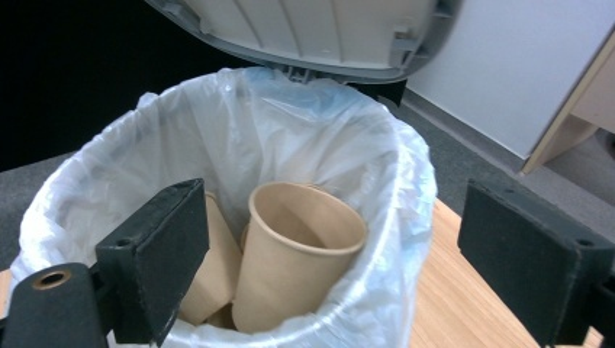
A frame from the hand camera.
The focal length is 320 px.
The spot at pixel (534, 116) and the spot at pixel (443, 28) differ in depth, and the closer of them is the spot at pixel (443, 28).
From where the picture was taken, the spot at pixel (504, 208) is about 3.1 inches away.
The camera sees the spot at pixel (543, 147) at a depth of 51.4 inches.
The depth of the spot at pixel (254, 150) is 11.2 inches.
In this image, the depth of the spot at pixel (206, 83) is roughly 10.1 inches.
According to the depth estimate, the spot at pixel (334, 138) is 9.8 inches from the camera.
